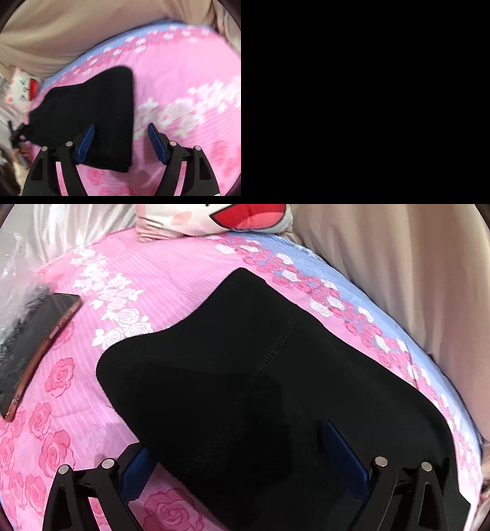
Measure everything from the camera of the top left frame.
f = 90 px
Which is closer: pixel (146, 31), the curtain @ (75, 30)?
The curtain @ (75, 30).
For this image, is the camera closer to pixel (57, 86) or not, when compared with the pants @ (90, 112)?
Nope.
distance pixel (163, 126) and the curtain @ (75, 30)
40.8 centimetres.
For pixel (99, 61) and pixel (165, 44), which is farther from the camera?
Pixel (99, 61).
